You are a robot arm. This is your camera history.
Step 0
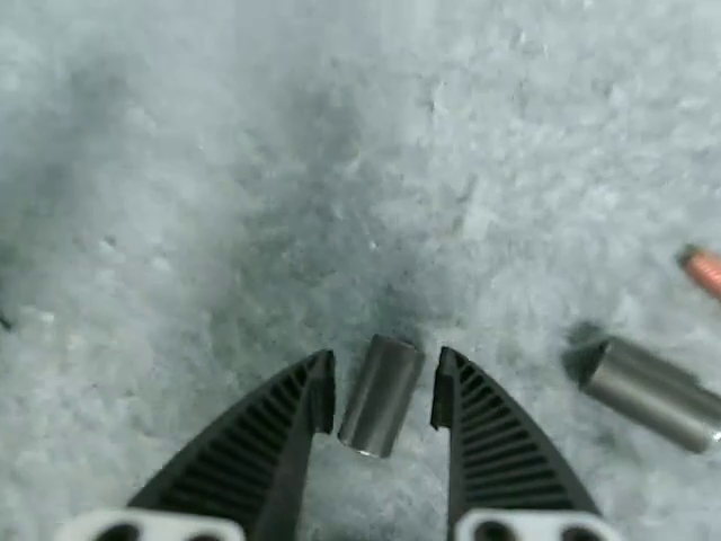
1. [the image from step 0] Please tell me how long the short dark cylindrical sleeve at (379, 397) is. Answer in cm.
3 centimeters
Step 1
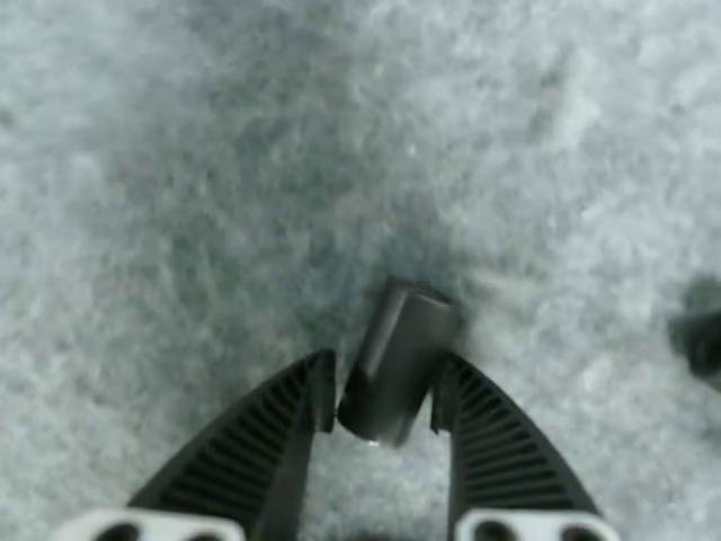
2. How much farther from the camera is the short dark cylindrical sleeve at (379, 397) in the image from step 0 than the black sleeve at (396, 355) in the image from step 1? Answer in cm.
4 centimeters
